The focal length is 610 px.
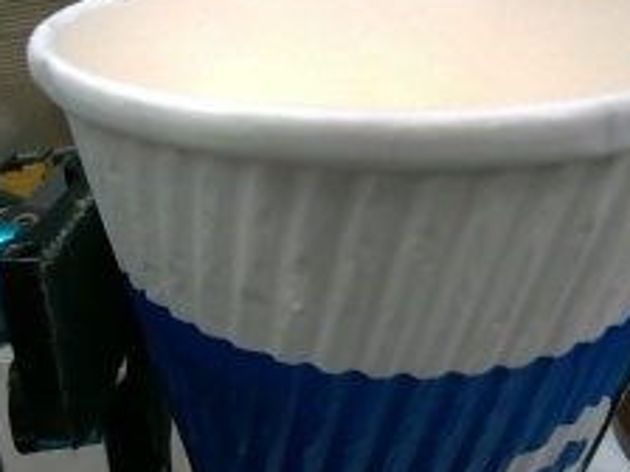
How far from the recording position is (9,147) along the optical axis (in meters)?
2.422

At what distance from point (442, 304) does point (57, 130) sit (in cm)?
269.9

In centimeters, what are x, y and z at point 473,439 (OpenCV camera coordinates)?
(1.7, 2.1, 6.4)

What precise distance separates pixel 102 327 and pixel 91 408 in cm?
1.1

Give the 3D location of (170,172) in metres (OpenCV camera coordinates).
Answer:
(-0.012, -0.005, 0.052)

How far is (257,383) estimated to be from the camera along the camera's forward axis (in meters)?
0.063

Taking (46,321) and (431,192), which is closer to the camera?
(431,192)

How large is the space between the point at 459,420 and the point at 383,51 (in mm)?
64

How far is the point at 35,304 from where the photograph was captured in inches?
2.80

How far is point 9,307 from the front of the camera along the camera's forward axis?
7.2 cm

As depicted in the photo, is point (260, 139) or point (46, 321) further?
point (46, 321)

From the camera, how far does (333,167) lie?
0.046 m

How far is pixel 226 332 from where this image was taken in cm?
6.0

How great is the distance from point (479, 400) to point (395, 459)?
0.45 inches

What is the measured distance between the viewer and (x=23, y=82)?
236.1cm

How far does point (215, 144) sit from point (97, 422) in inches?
2.07

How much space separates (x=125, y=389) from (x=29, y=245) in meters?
0.027

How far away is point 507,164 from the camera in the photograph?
0.150ft

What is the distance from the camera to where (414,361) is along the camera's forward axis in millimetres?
58

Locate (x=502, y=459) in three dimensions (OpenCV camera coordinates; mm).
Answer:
(20, 24, 68)

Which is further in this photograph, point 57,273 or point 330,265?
point 57,273
